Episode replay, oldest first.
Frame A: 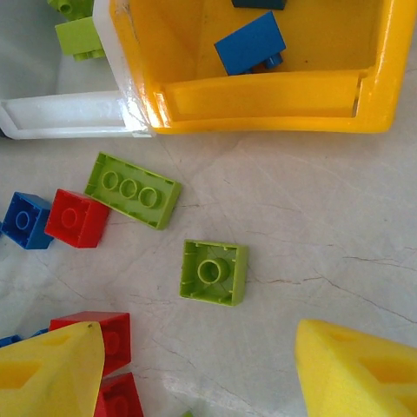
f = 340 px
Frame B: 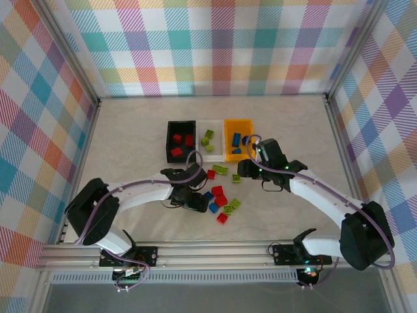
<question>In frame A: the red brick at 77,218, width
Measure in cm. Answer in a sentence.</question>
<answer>Measured across, the red brick at 77,218 comes to 3.7 cm.</answer>
